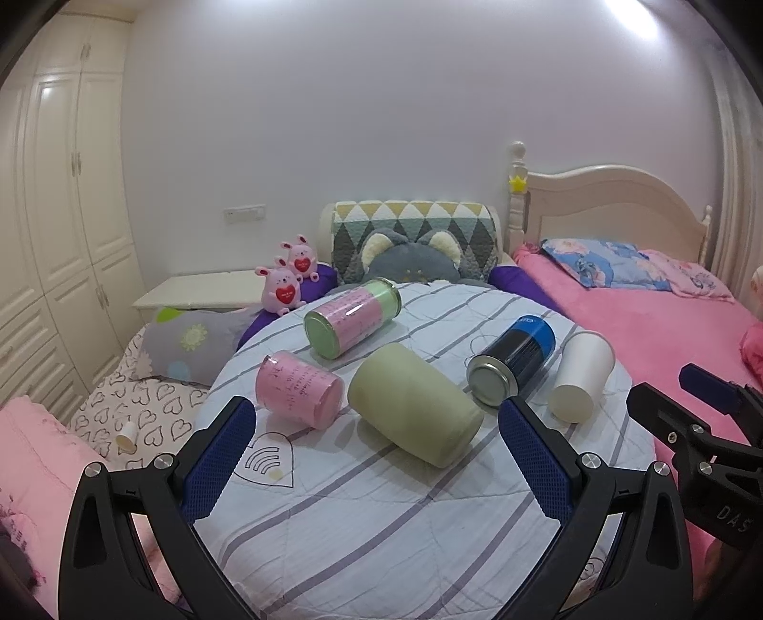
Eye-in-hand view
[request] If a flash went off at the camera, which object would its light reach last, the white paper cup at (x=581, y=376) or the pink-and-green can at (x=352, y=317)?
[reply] the pink-and-green can
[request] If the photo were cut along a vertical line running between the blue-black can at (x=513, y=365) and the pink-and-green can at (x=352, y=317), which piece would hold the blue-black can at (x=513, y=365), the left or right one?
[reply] right
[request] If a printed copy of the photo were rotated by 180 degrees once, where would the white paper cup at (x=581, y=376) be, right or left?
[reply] left
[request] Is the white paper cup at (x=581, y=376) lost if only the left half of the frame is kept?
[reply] yes
